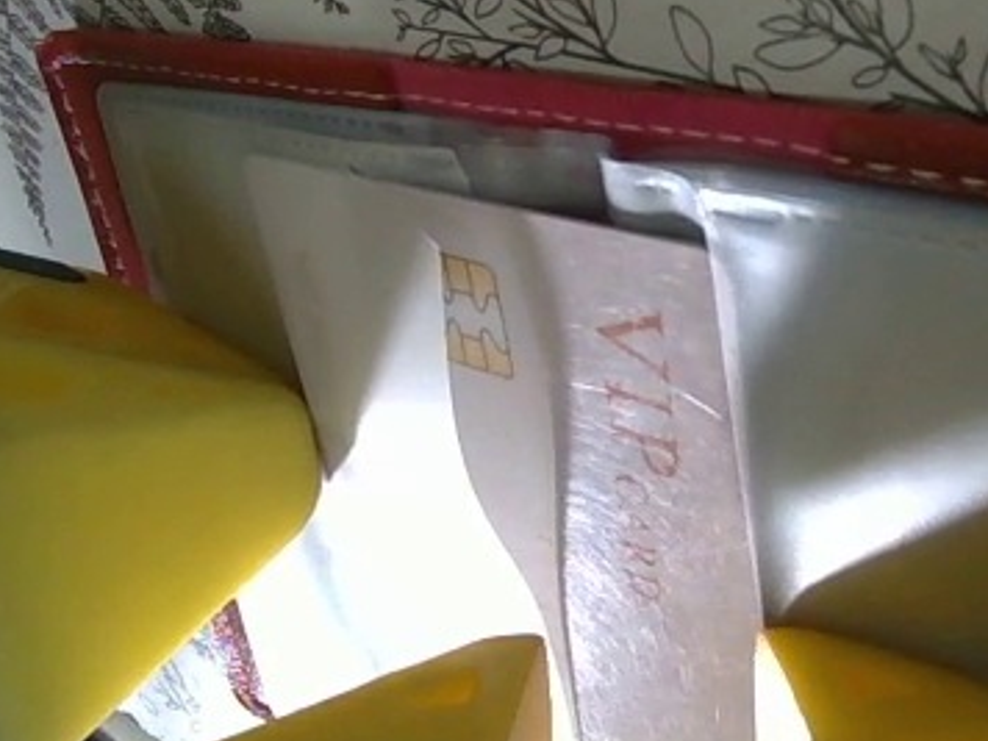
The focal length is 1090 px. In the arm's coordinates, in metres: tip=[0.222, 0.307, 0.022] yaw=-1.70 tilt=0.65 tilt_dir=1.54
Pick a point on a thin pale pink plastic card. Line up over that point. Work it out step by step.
Thin pale pink plastic card: at (634, 495)
Where the gripper would land: (723, 614)
Gap right in the picture: about -0.009 m
Gap up in the picture: about 0.010 m
Picture right, in the arm's axes = (cos(yaw), sin(yaw)) = (cos(-1.70), sin(-1.70)) = (-0.129, -0.992)
Picture up, in the arm's axes = (-sin(yaw), cos(yaw)) = (0.992, -0.129)
Move = gap right * picture right + gap up * picture up = -0.009 * (-0.129, -0.992) + 0.010 * (0.992, -0.129) = (0.011, 0.008) m
New position = tip + move = (0.222, 0.307) + (0.011, 0.008) = (0.233, 0.315) m
Distance to move = sqrt(0.011^2 + 0.008^2) = 0.014 m
Lined up to begin with (within 0.02 m)? 0.014 < 0.02, so yes
